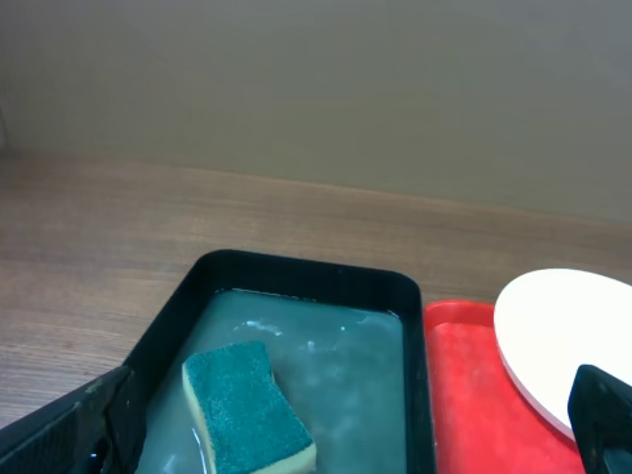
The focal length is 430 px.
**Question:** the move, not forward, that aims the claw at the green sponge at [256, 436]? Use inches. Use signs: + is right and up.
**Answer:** [-2.2, -5.1]

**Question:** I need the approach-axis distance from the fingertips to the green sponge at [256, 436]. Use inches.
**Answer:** 3.6

